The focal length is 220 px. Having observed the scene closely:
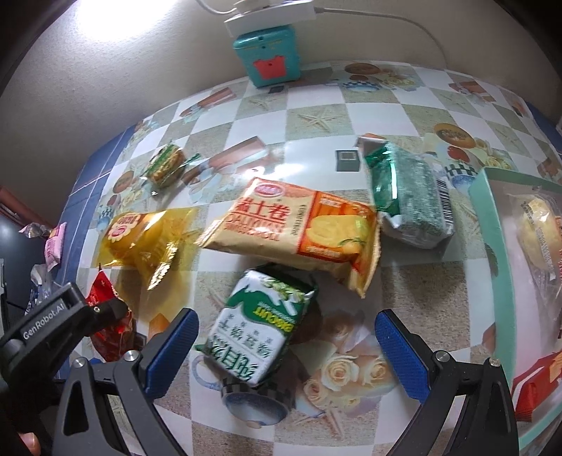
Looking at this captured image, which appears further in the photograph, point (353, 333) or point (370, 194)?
point (370, 194)

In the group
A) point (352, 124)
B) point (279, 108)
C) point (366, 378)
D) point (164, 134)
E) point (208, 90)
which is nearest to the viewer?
point (366, 378)

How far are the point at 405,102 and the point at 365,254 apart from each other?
21.0cm

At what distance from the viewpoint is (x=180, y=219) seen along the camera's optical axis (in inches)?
6.39

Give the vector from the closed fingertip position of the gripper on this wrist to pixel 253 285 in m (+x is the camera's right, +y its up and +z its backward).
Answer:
(-0.019, 0.015, 0.013)

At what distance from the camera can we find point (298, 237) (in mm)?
115

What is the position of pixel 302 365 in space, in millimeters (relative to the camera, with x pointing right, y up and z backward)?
(11, -73, -118)

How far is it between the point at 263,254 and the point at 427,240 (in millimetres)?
97

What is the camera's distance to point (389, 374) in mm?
103

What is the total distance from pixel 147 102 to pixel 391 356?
525 mm

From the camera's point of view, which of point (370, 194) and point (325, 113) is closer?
point (370, 194)

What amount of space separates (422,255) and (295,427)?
14.0 centimetres

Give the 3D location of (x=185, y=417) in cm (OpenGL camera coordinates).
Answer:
(-7.8, -13.3, -11.5)

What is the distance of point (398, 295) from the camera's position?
11.9 centimetres

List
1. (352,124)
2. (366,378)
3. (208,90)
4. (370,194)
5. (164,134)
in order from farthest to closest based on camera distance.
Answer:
(208,90), (164,134), (352,124), (370,194), (366,378)

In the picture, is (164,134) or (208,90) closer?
(164,134)

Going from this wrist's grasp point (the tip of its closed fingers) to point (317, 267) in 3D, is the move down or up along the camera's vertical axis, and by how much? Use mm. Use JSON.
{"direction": "up", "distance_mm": 25}

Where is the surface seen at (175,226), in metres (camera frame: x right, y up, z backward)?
(-0.089, 0.017, -0.159)

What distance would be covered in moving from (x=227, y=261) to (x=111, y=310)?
10.2cm

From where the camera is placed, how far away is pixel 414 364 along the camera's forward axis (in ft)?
0.210

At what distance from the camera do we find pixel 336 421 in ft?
0.323

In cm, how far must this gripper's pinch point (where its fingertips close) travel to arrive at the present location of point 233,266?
5.1

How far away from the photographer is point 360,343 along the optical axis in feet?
0.377

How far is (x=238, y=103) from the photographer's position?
0.795 feet

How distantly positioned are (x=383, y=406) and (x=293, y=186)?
0.492 feet

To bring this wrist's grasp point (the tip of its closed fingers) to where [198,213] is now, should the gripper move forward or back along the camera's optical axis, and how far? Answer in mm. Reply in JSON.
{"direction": "forward", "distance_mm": 51}

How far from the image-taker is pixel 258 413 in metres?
0.110
